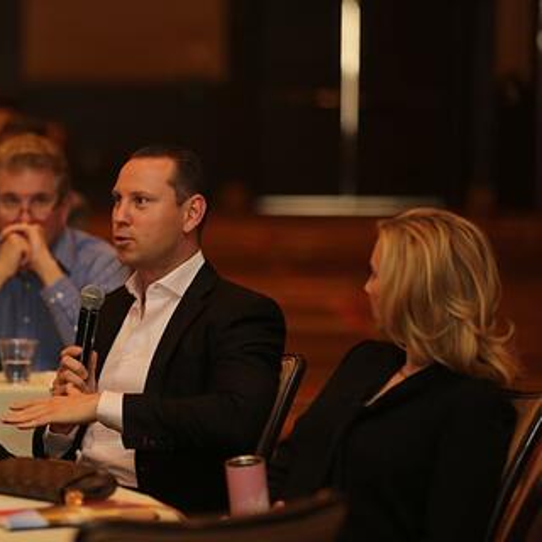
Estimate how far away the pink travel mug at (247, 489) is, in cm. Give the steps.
Opposite edges: (247, 454), (247, 515)
Physical size ≈ 10.4 cm
Size in pixels = 515 - 454 = 61 px
Focal length ≈ 3310 px
Depth = focal length * physical size / size in pixels = 3310 * 10.4 / 61 = 564.3 cm
